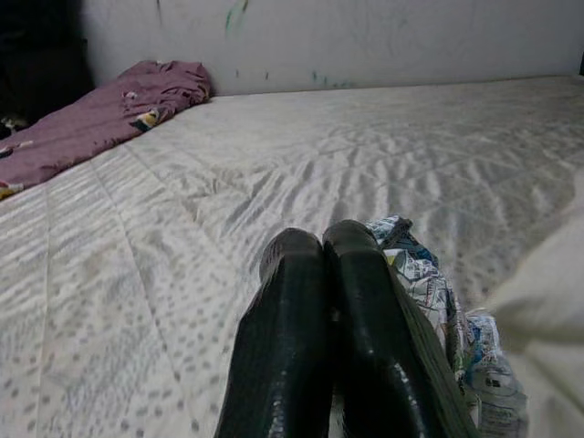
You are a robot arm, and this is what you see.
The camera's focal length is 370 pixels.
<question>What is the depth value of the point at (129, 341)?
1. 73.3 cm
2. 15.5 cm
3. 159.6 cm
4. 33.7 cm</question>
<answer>4. 33.7 cm</answer>
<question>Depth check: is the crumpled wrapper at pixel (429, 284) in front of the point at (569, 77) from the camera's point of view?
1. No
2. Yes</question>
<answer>2. Yes</answer>
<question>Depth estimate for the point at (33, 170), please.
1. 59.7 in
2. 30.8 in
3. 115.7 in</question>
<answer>2. 30.8 in</answer>
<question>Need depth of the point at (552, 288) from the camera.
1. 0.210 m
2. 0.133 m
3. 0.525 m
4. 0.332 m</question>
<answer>1. 0.210 m</answer>
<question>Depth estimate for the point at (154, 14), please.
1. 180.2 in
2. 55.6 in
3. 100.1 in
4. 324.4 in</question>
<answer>2. 55.6 in</answer>
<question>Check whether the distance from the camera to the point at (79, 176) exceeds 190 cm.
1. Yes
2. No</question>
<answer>2. No</answer>
